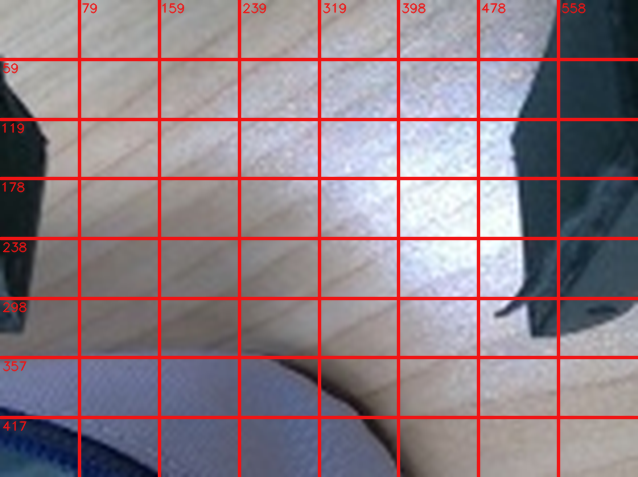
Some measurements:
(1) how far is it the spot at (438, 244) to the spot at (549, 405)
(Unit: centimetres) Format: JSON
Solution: {"result_cm": 3.0}
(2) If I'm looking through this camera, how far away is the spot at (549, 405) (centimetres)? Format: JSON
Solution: {"result_cm": 13.2}
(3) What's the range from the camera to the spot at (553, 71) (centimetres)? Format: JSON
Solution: {"result_cm": 8.7}
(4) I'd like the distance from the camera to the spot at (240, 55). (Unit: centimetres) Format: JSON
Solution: {"result_cm": 12.5}
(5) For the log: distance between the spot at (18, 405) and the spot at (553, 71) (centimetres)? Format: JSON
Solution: {"result_cm": 8.3}
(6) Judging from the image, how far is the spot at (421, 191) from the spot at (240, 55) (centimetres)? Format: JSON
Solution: {"result_cm": 3.2}
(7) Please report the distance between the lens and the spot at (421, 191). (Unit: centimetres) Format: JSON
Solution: {"result_cm": 12.5}
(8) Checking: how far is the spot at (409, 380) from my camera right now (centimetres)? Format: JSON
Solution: {"result_cm": 13.9}
